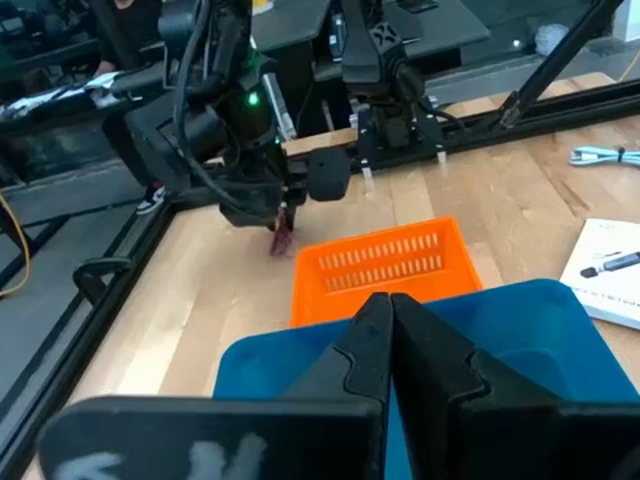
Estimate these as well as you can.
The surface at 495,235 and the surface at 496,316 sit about 6.2 inches from each other.
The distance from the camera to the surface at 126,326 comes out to 19.6 inches.
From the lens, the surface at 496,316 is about 12.2 inches away.
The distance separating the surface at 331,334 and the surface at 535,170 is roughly 14.2 inches.
